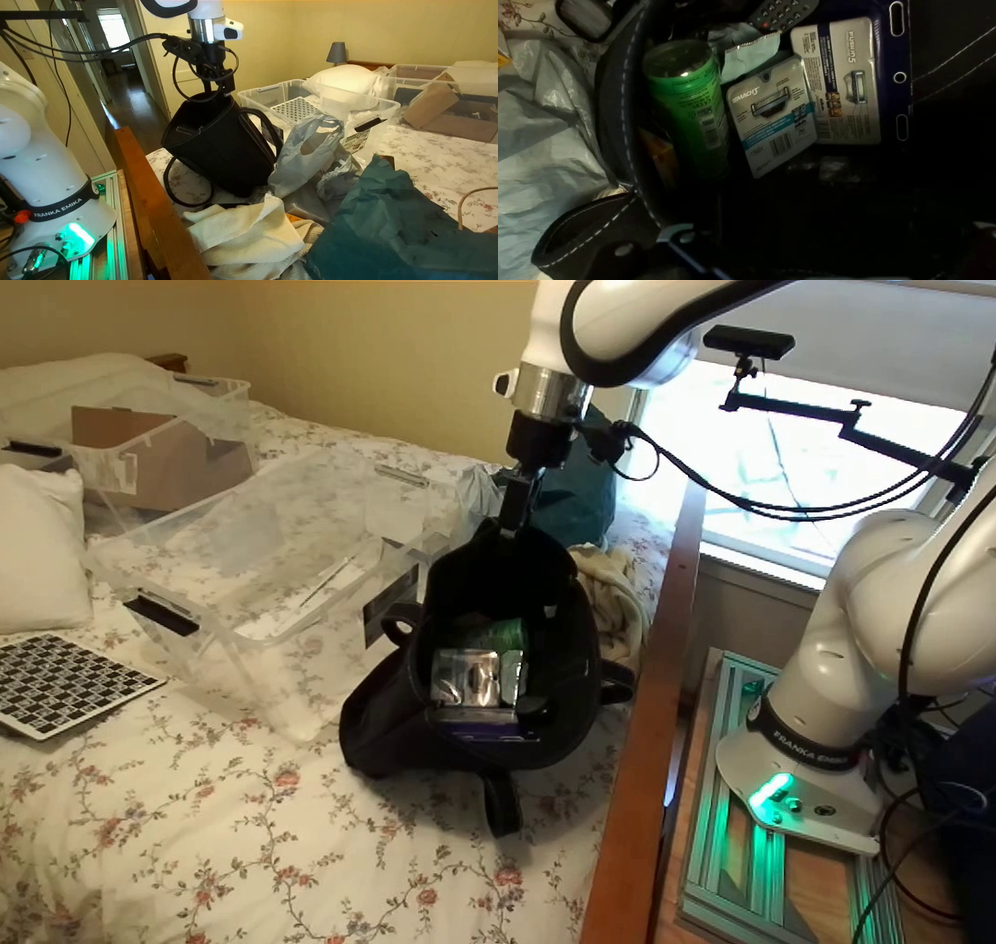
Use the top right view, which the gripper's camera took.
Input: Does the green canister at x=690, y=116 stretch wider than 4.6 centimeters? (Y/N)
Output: Y
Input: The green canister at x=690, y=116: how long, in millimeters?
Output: 154 millimeters
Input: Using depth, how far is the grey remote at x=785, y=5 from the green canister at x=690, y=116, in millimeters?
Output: 145 millimeters
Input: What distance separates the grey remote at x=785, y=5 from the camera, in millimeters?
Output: 355 millimeters
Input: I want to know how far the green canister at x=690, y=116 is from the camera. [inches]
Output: 13.3 inches
